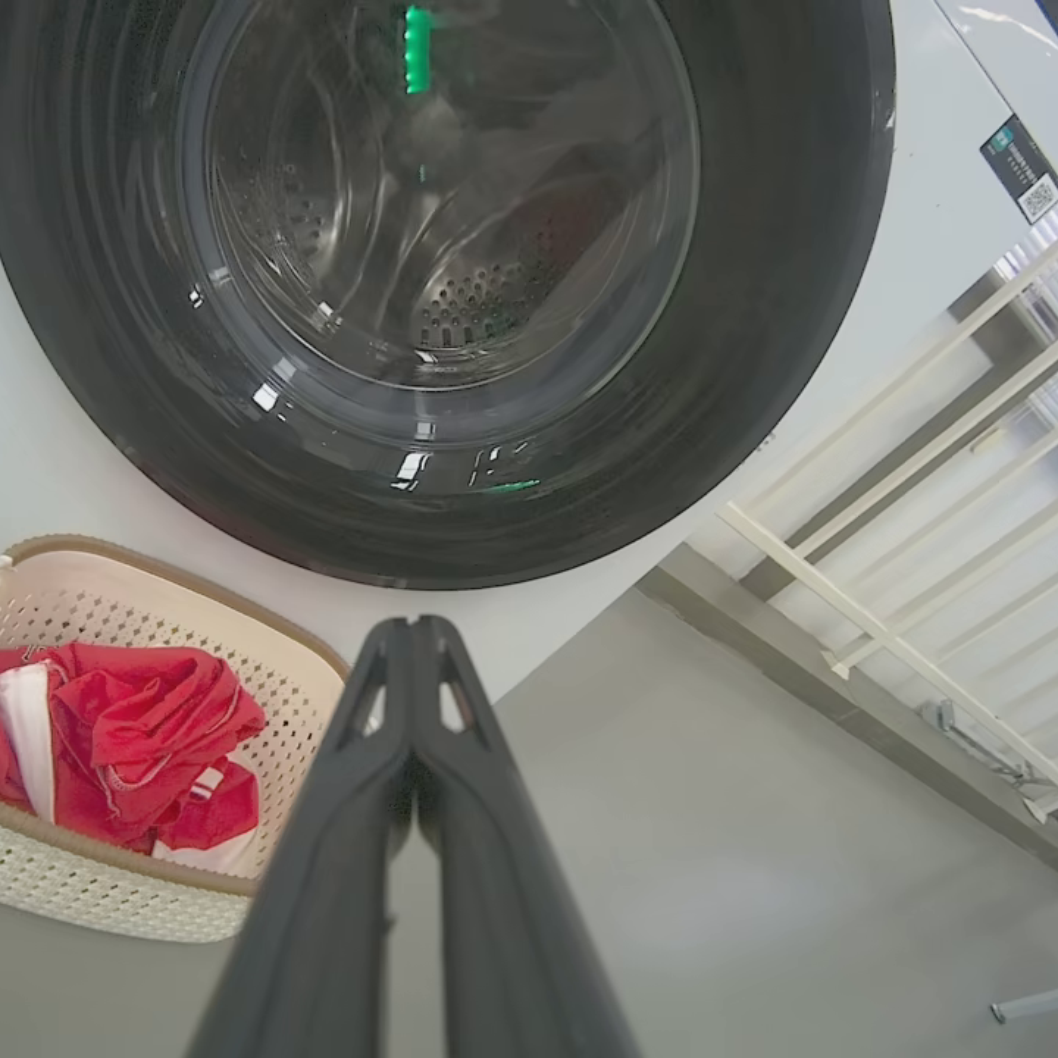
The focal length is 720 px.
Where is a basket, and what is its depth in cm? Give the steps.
Position in the image: (65, 589)
Edges: (30, 910), (176, 568)
Apparent size = √((176 - 30)² + (910 - 568)²) = 372 px
Actual size ≈ 25.8 cm
Distance from the camera = focal length · actual size / apparent size = 720 · 25.8 / 372 = 49.9 cm
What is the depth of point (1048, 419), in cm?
160.3
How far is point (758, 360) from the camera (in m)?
0.436
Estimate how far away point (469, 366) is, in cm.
51.6
